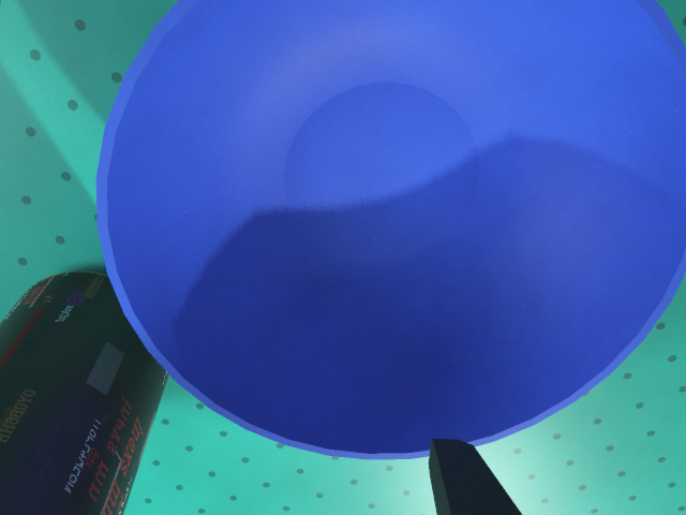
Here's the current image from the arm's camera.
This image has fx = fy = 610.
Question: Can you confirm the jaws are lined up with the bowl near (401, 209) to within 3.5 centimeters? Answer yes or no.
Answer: no

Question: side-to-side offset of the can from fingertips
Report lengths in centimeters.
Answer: left: 5.7

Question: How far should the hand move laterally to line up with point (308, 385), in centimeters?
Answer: right: 1.8

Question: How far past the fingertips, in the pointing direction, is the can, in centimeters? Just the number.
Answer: 6.9

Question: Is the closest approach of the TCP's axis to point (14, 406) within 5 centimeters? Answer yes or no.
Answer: no

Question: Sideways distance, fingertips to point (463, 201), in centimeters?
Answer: right: 7.3

